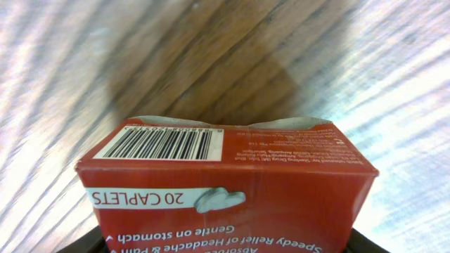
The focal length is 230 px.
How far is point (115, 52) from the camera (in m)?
0.082
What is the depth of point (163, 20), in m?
0.077
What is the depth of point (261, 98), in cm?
8.9
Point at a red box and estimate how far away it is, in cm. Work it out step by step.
Pixel: (202, 187)
Edges: (84, 185), (370, 185)
Size in pixels = 370 − 84 = 286 px
Actual size ≈ 6.5 cm
Distance = focal length × actual size ÷ size in pixels = 230 × 6.5 ÷ 286 = 5.2 cm
